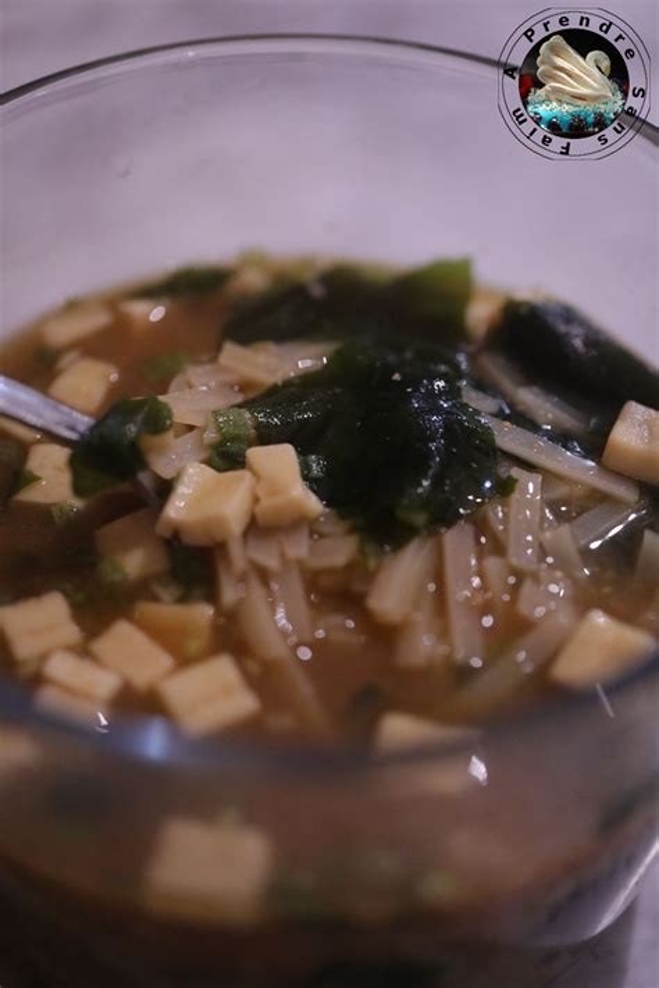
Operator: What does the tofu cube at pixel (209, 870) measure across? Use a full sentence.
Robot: The physical width of the tofu cube at pixel (209, 870) comes out to 1.5 cm.
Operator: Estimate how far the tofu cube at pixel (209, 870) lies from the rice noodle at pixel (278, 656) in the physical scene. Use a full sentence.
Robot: From the rice noodle at pixel (278, 656) to the tofu cube at pixel (209, 870) it is 4.3 cm.
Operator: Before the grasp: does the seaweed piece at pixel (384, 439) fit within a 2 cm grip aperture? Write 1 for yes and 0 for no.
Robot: 0
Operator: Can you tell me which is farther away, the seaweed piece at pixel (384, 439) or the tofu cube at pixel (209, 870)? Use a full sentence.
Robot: Comparing how far the seaweed piece at pixel (384, 439) and the tofu cube at pixel (209, 870) are from the camera, the farther is the seaweed piece.
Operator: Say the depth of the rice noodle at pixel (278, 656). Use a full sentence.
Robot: Looking through the camera, the rice noodle at pixel (278, 656) is about 24.3 cm away.
